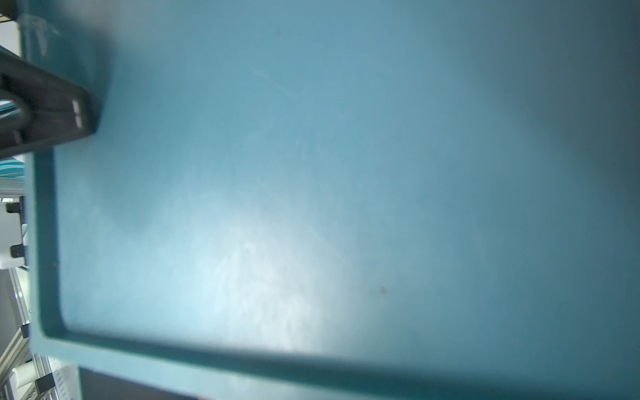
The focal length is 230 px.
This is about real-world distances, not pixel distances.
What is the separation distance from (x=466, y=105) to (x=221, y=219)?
0.194 ft

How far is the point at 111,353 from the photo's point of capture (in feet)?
0.22

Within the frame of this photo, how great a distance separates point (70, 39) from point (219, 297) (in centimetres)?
10.7

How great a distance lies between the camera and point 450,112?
0.04 meters

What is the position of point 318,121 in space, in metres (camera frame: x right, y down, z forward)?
(0.000, -0.016, 0.049)

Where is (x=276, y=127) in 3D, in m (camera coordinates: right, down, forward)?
(-0.010, -0.015, 0.053)

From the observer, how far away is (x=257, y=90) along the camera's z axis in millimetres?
55

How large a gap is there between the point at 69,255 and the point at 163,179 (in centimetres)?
5.5

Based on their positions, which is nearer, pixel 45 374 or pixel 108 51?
pixel 108 51

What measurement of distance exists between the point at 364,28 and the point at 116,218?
0.09 m

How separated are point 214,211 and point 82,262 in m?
0.06

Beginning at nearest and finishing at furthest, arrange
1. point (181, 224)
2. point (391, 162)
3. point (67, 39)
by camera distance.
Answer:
point (391, 162)
point (181, 224)
point (67, 39)

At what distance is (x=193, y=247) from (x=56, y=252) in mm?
68

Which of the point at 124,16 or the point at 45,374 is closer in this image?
the point at 124,16

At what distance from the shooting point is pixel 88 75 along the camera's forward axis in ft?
0.28

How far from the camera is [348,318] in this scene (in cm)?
5.1

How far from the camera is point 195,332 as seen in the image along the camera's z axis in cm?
6.3

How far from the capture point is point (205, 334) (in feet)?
0.20

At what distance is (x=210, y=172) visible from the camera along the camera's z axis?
0.201 ft

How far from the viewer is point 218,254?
0.06 metres

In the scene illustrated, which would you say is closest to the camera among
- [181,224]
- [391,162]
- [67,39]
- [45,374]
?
[391,162]

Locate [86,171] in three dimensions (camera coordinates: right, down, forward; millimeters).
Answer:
(-84, -10, 83)

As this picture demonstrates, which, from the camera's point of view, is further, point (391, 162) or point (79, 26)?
point (79, 26)
